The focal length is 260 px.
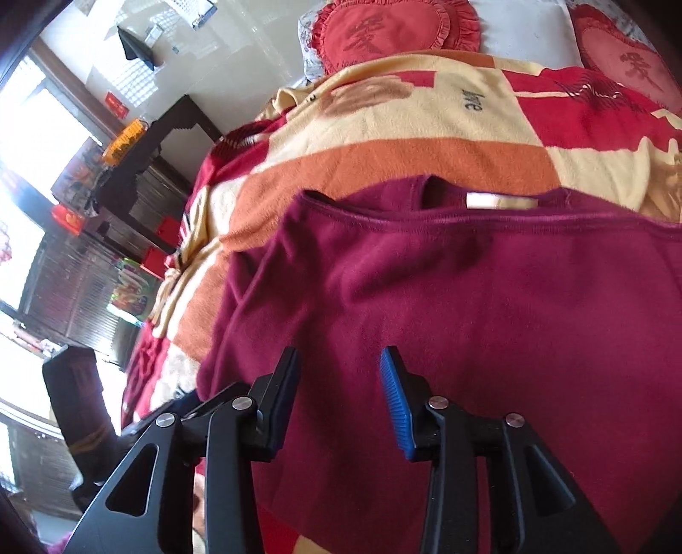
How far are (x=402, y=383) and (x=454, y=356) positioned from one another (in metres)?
0.044

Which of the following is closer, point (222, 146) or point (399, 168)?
point (399, 168)

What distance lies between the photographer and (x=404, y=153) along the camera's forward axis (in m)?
0.188

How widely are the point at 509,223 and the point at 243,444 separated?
159 mm

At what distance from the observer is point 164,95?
3.427ft

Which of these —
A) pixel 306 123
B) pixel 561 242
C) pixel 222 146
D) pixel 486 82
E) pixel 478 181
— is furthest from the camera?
pixel 222 146

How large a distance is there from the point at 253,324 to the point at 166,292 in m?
0.253

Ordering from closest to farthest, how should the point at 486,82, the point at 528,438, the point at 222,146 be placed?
the point at 528,438
the point at 486,82
the point at 222,146

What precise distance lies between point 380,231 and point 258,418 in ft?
0.429

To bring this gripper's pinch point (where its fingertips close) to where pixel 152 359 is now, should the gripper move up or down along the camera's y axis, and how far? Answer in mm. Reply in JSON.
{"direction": "down", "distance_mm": 62}

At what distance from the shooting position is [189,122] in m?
1.147

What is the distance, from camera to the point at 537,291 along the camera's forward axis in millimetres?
112

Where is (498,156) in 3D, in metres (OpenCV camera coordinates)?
(0.113, -0.094, 0.148)

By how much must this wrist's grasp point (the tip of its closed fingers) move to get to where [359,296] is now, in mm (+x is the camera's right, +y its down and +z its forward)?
(10, -31, 30)

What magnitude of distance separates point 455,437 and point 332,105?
0.341 meters

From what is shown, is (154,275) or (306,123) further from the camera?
(154,275)

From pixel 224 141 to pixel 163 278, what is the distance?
47.27 inches

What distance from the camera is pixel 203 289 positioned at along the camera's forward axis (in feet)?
0.890

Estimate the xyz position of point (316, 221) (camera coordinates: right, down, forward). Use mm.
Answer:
(-19, -49, 191)

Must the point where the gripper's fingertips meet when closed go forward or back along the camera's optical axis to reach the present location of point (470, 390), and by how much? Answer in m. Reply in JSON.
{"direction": "back", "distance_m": 0.022}

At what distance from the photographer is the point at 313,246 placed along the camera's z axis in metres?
0.190

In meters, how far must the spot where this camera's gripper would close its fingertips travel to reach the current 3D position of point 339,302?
0.046

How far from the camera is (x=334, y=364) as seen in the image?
15.0 centimetres

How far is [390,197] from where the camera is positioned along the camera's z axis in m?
0.166

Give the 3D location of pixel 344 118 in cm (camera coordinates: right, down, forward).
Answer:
(0.3, -17.9, 23.8)

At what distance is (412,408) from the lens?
0.250ft

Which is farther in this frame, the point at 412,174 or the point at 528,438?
the point at 412,174
